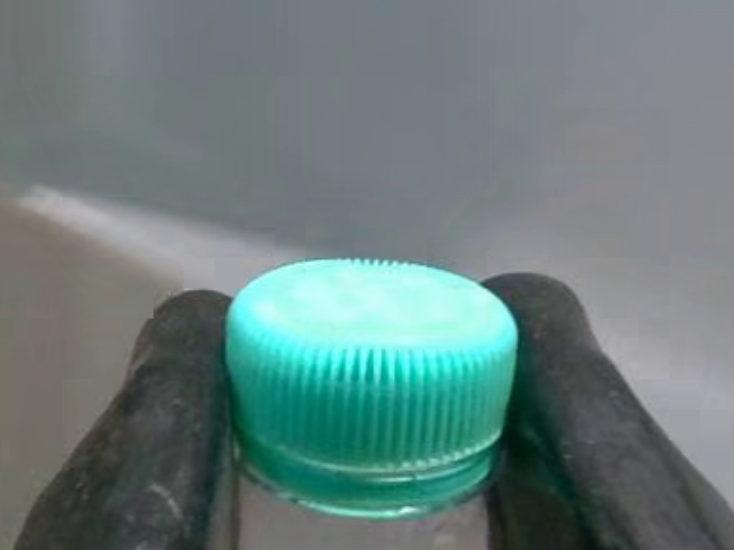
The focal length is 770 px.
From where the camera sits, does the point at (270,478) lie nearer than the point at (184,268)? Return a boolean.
True
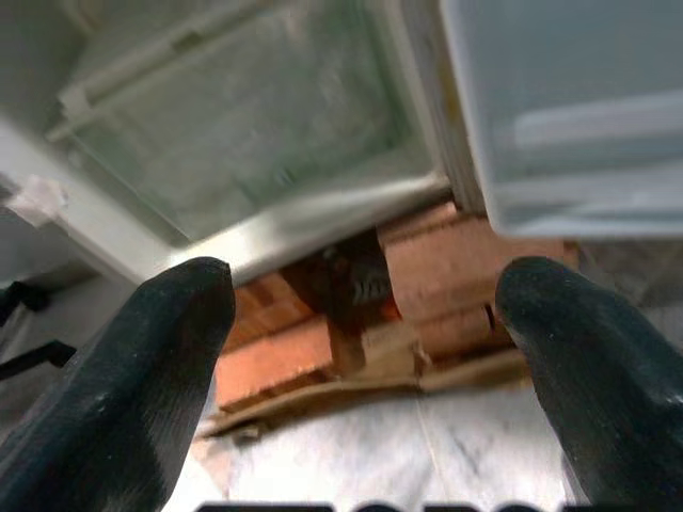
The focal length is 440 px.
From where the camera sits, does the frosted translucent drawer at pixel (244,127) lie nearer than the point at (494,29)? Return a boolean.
False
